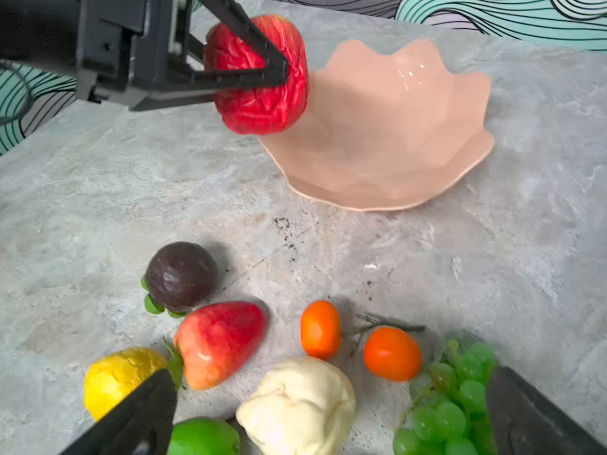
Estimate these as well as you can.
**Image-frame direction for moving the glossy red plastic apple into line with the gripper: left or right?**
right

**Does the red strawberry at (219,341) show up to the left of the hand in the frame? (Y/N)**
Y

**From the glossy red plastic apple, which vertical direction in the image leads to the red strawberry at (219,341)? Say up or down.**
down

